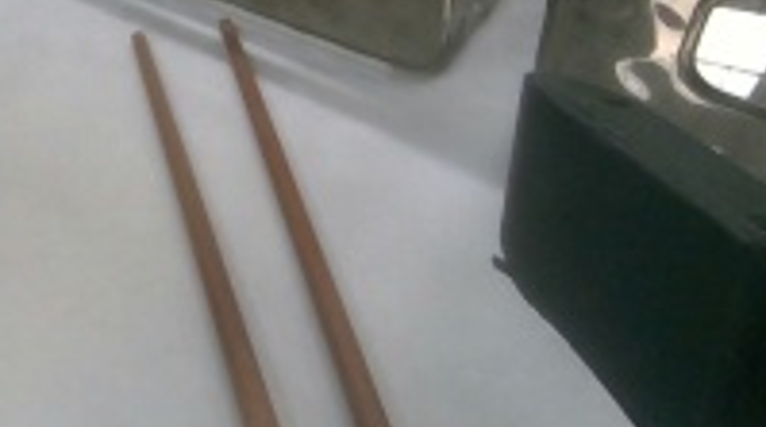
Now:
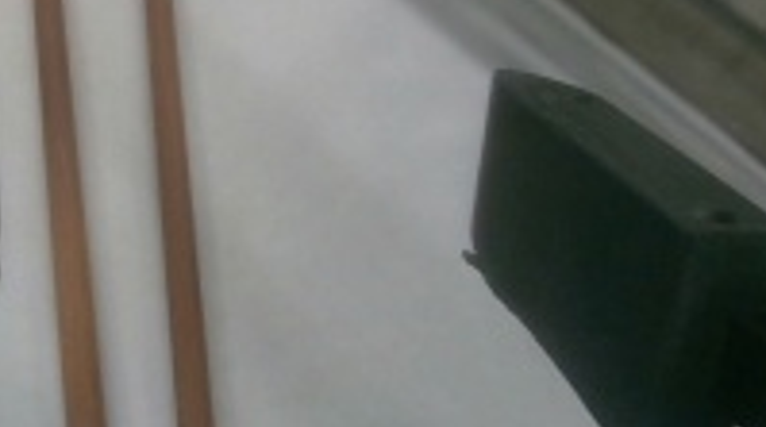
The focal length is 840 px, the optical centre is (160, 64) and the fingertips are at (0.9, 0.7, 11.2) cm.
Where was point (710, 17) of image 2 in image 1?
[762, 121]
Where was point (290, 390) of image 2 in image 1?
out of view
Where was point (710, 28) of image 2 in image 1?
[765, 132]
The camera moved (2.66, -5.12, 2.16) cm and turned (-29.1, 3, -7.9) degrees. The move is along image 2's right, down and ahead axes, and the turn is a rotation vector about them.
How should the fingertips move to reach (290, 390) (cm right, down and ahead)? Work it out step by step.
In image 1: out of view, so can't triangulate
Depth by eye ≈ 16.4 cm
Right of the camera = (x - centre x) * depth / focal length = (290 - 160) * 16.4 / 840 = 2.5 cm
Down from the camera = (y - centre y) * depth / focal length = (390 - 64) * 16.4 / 840 = 6.4 cm
From the fingertips = (right, down, depth) - fingertips = (2.5, 6.4, 16.4) - (0.9, 0.7, 11.2) = (1.6, 5.7, 5.2) cm
Is that point where the fingertips would close? no
